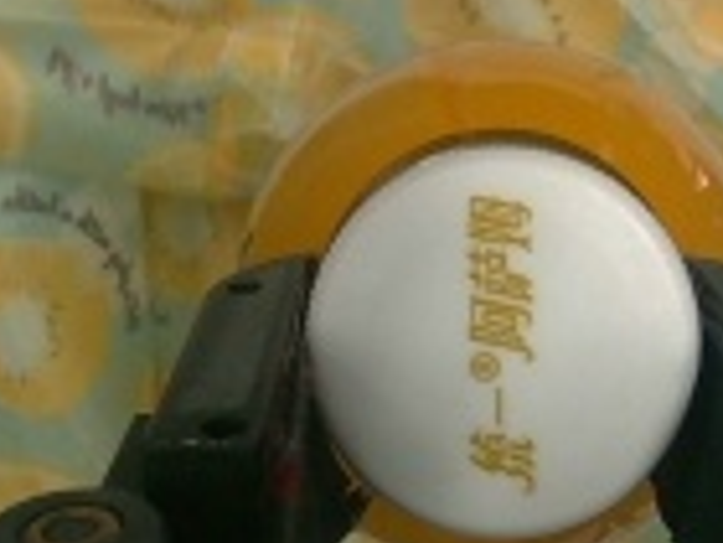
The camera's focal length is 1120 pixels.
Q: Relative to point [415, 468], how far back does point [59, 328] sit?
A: 183 millimetres
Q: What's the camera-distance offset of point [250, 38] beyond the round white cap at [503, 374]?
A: 165 millimetres
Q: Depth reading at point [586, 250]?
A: 89 millimetres
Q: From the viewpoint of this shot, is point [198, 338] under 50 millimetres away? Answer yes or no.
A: no
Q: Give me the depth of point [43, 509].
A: 75 millimetres
